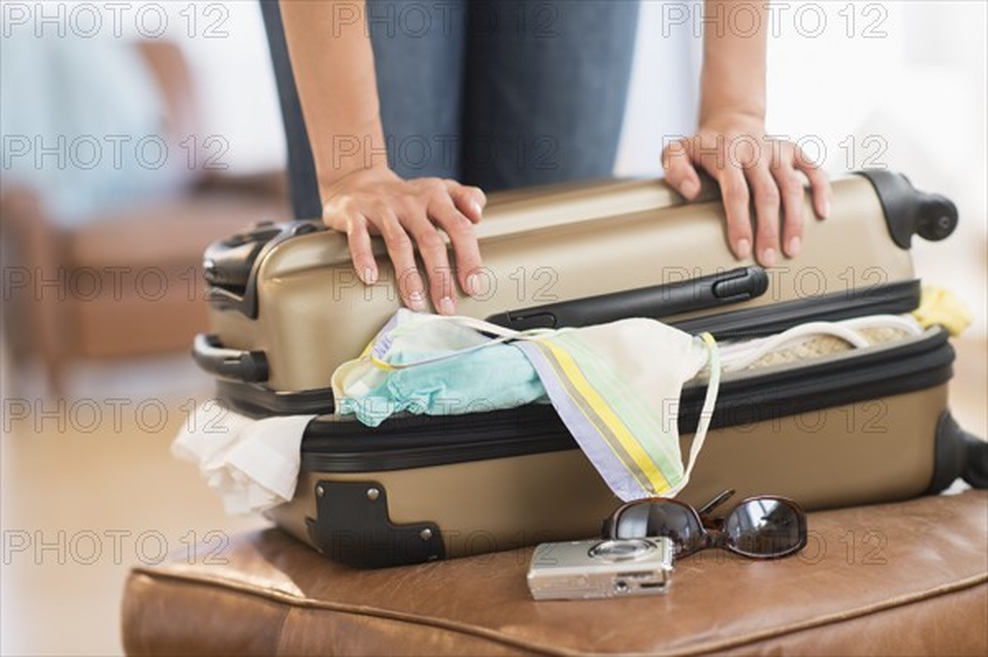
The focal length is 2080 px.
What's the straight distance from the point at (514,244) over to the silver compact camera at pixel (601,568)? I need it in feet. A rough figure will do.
As the crow flies, the point at (514,244) to the silver compact camera at pixel (601,568) is 1 foot.
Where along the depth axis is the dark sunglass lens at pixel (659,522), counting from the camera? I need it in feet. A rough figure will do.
The dark sunglass lens at pixel (659,522) is at a depth of 5 feet.
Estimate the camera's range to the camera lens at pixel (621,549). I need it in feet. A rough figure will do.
The camera depth at the camera lens at pixel (621,549) is 5 feet.
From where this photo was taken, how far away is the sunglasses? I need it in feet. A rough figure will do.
The estimated depth of the sunglasses from the camera is 5 feet.
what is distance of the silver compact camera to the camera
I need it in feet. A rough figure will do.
The photo places the silver compact camera at a depth of 4 feet.
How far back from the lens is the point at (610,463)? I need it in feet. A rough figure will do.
The estimated depth of the point at (610,463) from the camera is 5 feet.
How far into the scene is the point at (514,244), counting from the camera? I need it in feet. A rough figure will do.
The camera sees the point at (514,244) at a depth of 5 feet.
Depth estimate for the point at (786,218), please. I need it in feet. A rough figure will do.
Along the camera's viewing axis, the point at (786,218) is 5 feet out.
